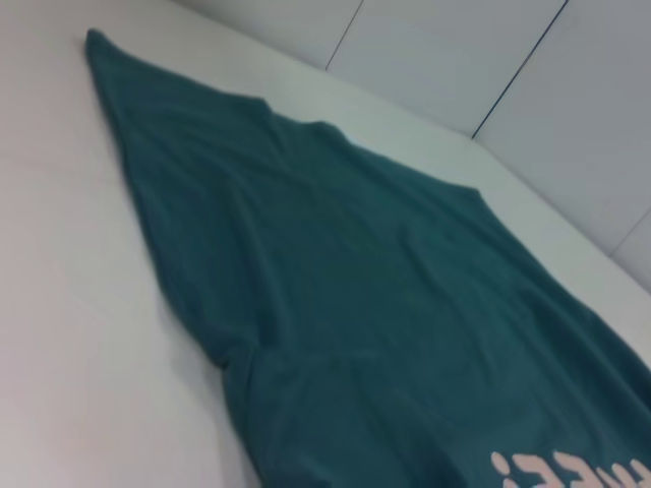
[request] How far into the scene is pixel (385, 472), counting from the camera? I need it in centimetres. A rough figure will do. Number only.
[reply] 28
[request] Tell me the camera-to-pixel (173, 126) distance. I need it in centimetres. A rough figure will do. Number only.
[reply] 50
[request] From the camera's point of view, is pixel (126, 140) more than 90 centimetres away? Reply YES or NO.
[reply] NO.
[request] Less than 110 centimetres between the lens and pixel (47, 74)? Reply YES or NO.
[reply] YES.
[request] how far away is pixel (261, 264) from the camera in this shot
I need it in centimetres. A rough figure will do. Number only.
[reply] 38
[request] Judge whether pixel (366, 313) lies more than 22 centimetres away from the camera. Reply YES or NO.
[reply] YES.
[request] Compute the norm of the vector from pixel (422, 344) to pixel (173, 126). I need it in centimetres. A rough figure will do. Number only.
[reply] 26
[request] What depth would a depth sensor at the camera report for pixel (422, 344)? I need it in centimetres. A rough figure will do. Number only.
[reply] 41
